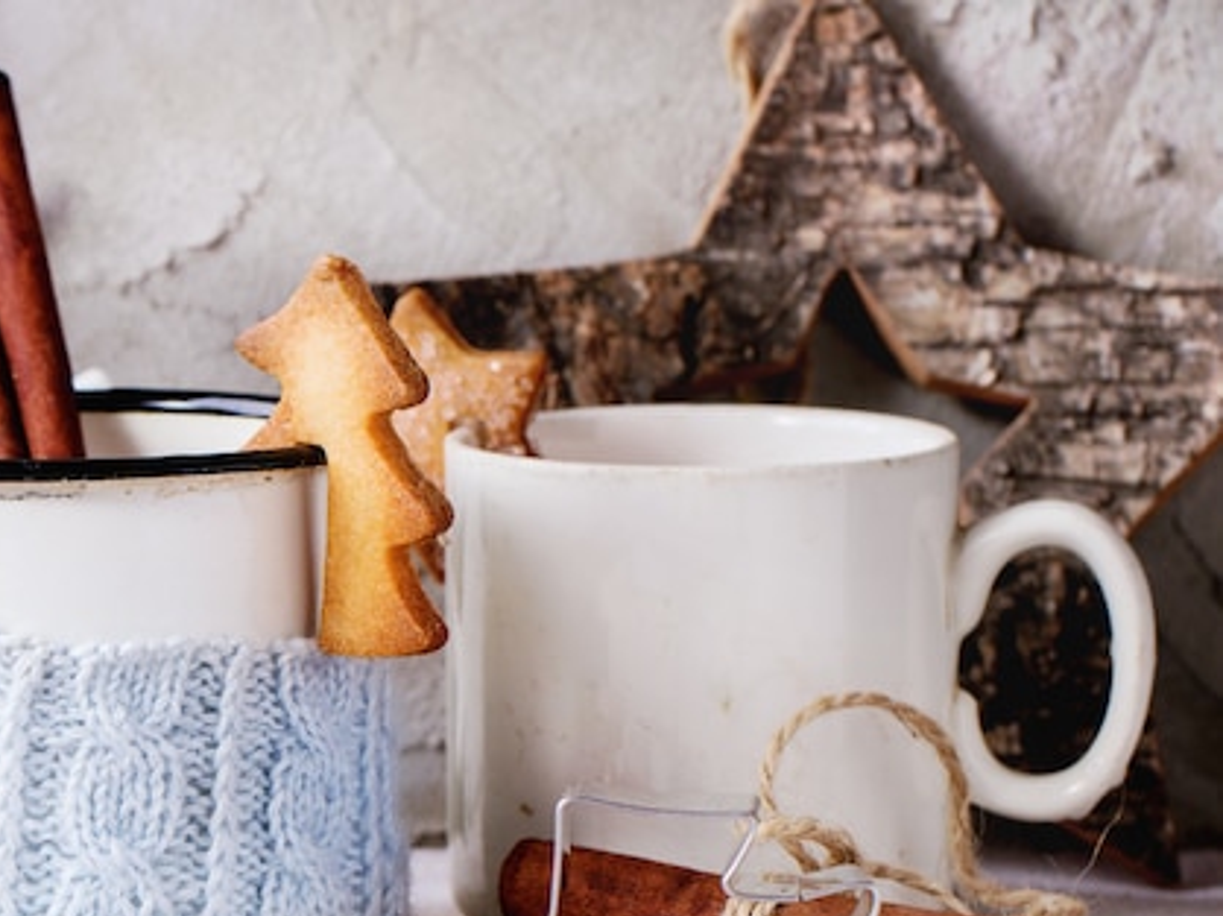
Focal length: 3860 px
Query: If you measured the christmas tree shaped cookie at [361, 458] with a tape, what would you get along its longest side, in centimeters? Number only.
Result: 5.6
